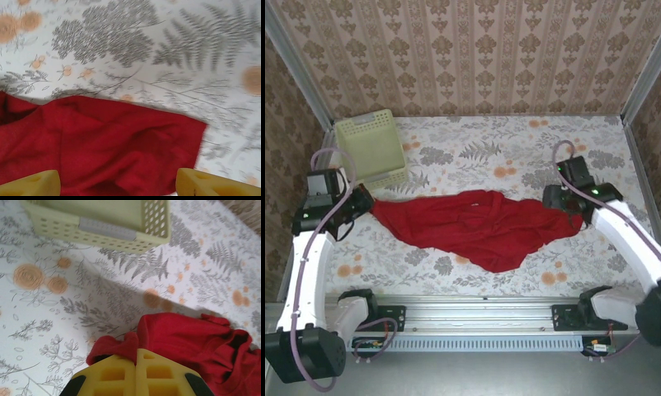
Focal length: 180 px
Would the tool's pointing direction hit within 3.4 centimeters of the t-shirt seen at x=97, y=141? Reply YES or NO.
Answer: NO
How far forward, along the gripper's axis, is the t-shirt seen at x=97, y=141 from the tips of the jaws?
Answer: Approximately 11.1 centimeters
